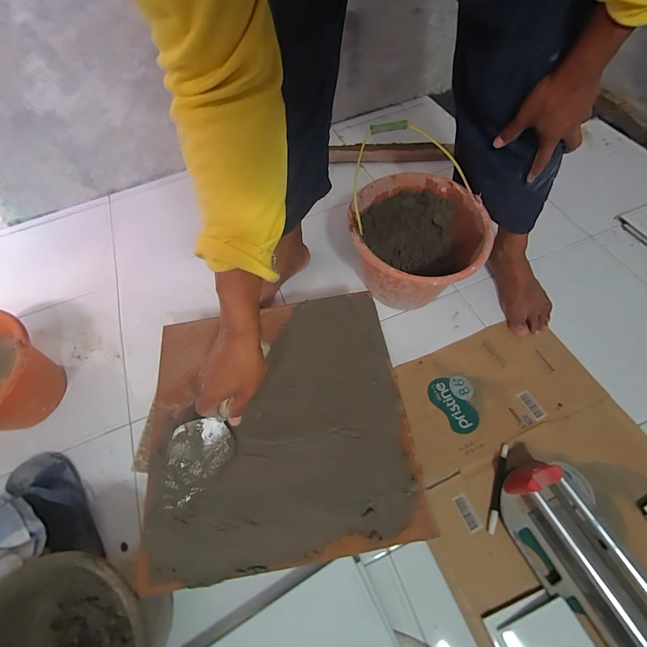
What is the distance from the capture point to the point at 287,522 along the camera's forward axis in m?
0.413

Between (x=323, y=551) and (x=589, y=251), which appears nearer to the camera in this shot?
(x=323, y=551)

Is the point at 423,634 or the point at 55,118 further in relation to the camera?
the point at 55,118

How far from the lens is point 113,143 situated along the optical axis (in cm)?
92.7

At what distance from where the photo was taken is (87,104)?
82.2cm

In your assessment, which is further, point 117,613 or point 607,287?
point 607,287

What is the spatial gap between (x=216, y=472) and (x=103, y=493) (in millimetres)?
320

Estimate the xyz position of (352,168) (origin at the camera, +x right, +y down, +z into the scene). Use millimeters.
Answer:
(92, -495, 973)

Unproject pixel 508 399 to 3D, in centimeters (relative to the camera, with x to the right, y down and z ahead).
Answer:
(37.5, 15.4, 61.9)

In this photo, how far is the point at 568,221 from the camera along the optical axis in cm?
87.3

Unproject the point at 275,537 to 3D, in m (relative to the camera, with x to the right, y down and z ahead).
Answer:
(-0.064, 0.286, 0.406)

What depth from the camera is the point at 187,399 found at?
0.509m

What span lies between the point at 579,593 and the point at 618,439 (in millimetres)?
275

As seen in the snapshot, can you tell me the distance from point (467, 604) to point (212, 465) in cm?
45.3

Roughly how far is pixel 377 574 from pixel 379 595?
0.085 ft

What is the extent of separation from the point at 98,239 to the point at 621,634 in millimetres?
1405

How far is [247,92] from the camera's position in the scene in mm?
261

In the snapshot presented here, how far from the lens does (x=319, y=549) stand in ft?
1.301

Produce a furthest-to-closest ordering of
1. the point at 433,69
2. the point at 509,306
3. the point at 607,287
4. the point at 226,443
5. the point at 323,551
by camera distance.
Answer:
the point at 433,69, the point at 607,287, the point at 509,306, the point at 226,443, the point at 323,551

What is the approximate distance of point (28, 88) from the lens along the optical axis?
76.5 cm

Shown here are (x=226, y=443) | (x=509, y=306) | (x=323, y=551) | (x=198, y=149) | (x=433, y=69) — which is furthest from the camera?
(x=433, y=69)

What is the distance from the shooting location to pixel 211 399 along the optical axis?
0.373m

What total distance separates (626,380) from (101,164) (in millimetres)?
1562
